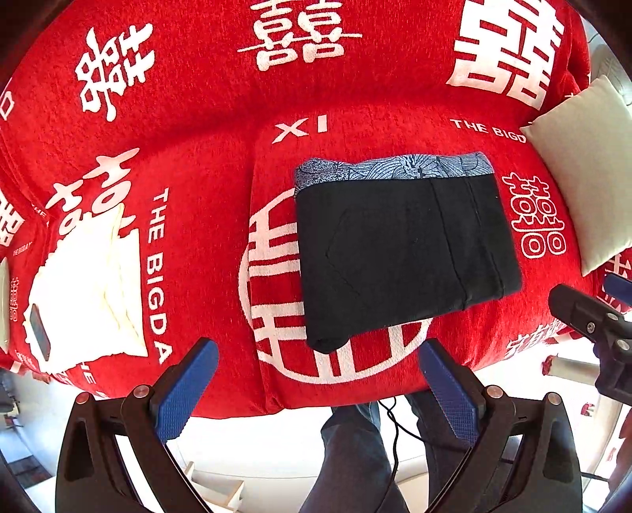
estimated depth of pixel x=148, y=137: 349 mm.
lens-to-pixel x=158, y=110 distance: 296 mm.
pixel x=119, y=239 ↔ pixel x=119, y=301 distance: 117 mm.
pixel x=260, y=169 depth: 390 mm.
distance camera to pixel x=236, y=219: 366 mm.
depth of pixel x=119, y=301: 309 mm.
real distance pixel x=171, y=124 to pixel x=158, y=110: 45 mm.
